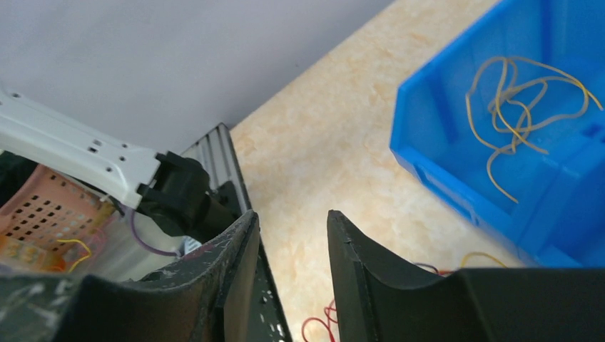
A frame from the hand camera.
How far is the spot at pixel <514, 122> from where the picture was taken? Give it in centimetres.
32.5 cm
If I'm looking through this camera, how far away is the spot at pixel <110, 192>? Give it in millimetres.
360 mm
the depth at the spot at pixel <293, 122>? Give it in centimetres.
55.7 cm
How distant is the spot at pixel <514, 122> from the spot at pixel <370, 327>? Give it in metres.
0.345 m
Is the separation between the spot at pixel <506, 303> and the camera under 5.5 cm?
yes
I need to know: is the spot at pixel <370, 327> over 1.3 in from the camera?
yes
